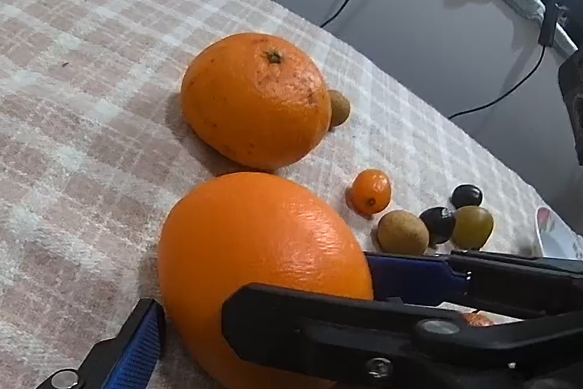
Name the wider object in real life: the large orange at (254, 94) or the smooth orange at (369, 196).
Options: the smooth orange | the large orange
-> the large orange
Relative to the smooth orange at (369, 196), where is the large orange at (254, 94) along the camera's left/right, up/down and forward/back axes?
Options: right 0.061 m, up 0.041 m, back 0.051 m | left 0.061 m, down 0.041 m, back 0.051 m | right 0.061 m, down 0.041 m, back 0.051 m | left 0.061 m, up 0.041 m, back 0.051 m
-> left 0.061 m, up 0.041 m, back 0.051 m
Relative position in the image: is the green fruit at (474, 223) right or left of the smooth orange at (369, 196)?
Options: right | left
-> right
